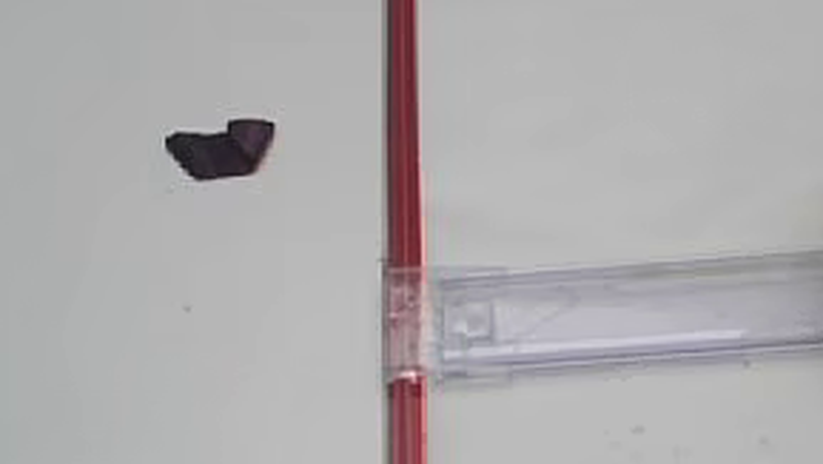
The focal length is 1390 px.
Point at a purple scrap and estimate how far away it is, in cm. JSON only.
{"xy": [223, 149], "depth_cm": 45.4}
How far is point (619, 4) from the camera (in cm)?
47.3
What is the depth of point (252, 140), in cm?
45.5
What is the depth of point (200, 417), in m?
0.40
